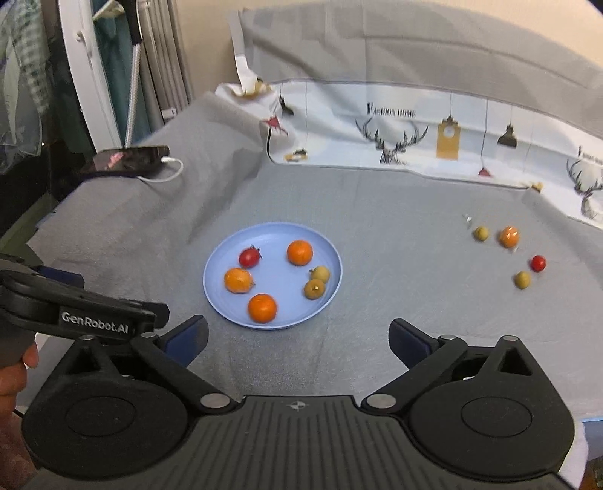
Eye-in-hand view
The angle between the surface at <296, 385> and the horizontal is 0 deg.
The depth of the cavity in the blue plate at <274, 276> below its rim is 0.02 m.
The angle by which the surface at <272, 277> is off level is 2 deg.
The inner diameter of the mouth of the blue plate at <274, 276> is 0.19 m.
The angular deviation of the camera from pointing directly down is 46 deg.
